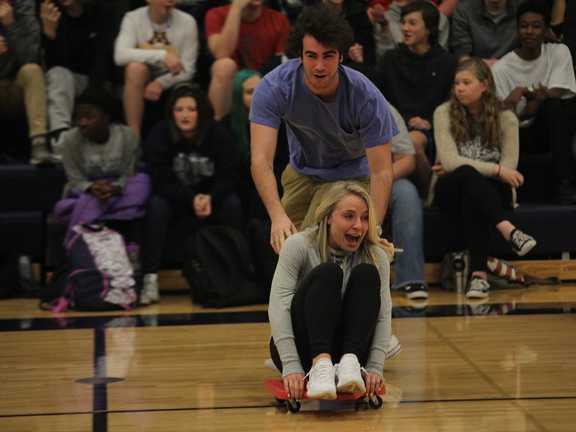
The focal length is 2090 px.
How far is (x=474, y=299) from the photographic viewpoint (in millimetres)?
11389

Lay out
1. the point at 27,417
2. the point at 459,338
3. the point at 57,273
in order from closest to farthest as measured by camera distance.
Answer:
the point at 27,417 < the point at 459,338 < the point at 57,273

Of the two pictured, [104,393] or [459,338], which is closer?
[104,393]

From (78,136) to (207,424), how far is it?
5524 mm

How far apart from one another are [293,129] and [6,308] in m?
3.77

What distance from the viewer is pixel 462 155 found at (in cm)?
1212

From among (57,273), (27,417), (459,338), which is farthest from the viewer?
(57,273)

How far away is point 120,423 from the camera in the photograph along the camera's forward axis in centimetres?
683

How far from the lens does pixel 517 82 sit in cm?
1311

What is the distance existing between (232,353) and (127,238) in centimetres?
310

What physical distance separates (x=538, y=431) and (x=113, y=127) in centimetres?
617

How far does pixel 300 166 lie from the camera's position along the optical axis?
8.38 meters

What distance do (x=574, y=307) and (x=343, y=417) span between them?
4117mm

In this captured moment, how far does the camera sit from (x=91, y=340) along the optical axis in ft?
31.7

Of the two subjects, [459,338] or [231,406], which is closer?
[231,406]

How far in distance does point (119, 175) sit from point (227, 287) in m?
1.21

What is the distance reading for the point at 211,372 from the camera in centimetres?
831

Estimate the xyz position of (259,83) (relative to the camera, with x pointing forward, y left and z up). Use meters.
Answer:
(7.74, 0.11, 0.49)

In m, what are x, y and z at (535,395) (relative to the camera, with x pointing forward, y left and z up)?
(7.35, -0.87, -0.63)

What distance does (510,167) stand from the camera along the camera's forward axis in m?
12.0

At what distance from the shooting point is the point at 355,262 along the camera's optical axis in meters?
7.28

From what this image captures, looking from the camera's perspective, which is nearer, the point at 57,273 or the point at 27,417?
the point at 27,417

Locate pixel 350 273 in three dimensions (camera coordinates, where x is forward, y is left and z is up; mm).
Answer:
(7172, -213, -199)
